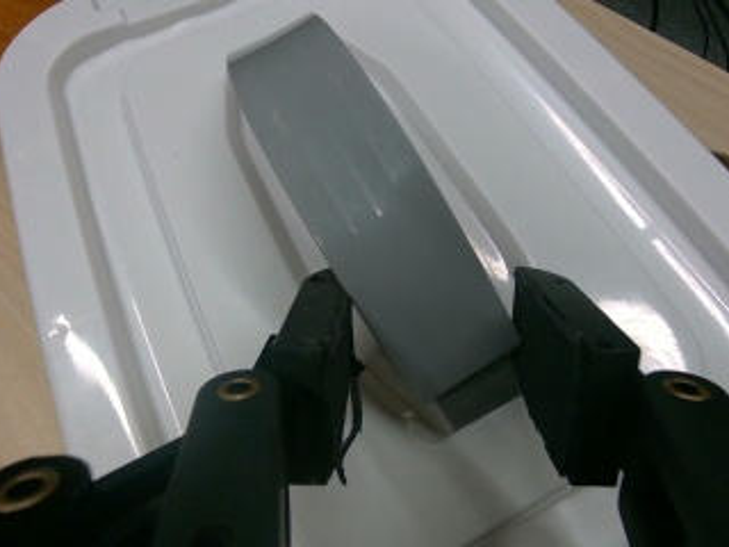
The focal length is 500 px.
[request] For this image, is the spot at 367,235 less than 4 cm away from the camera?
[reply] nope
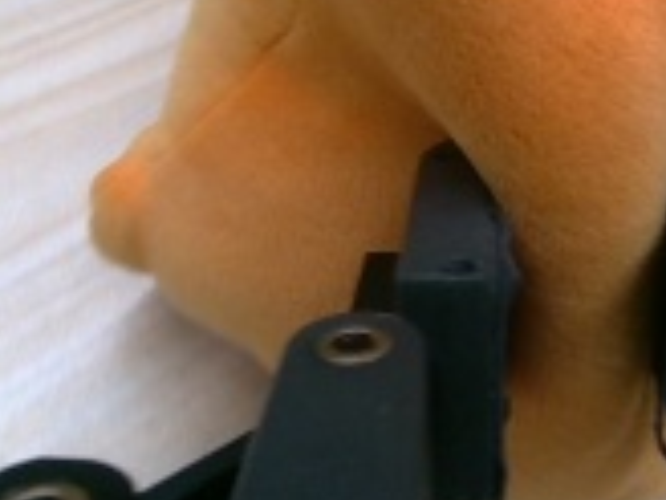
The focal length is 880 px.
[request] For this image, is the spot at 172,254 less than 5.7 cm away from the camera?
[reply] nope
